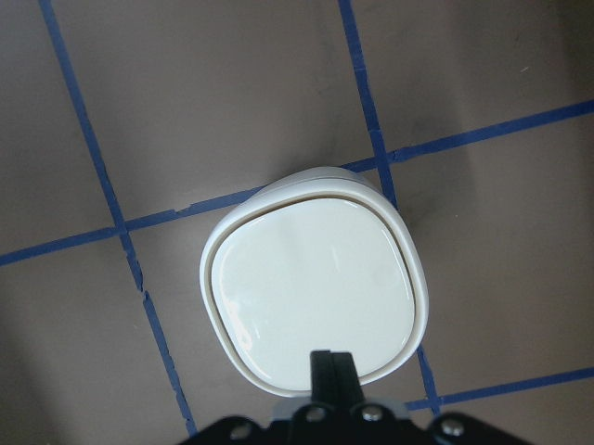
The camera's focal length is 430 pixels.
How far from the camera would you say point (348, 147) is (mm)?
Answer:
Somewhere near 365 millimetres.
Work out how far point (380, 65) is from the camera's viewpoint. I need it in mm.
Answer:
348 millimetres from the camera.
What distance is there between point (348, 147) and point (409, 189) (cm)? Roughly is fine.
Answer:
Around 6 centimetres, point to point.
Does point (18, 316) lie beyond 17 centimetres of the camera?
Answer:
yes
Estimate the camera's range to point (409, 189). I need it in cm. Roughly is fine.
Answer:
I'd estimate 37 centimetres.
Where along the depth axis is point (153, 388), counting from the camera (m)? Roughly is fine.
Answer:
Approximately 0.44 metres.
